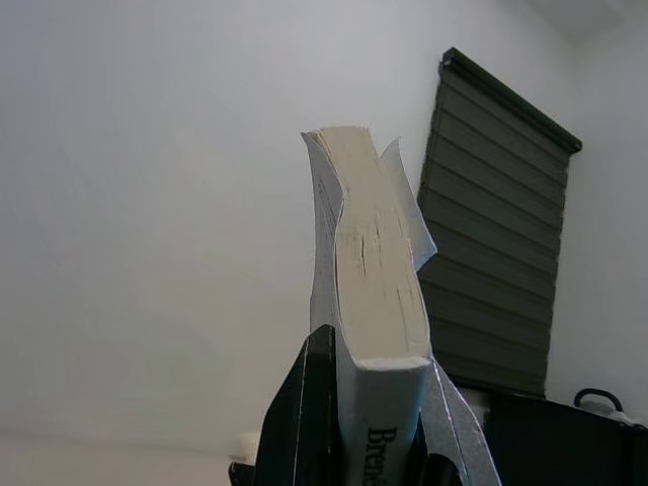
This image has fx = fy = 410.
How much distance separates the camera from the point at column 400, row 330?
roughly 66 mm

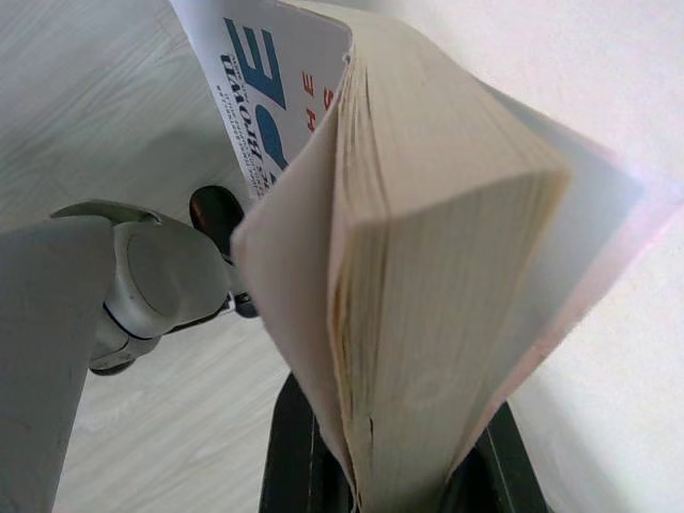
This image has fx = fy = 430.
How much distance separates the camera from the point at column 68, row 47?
roughly 562 mm

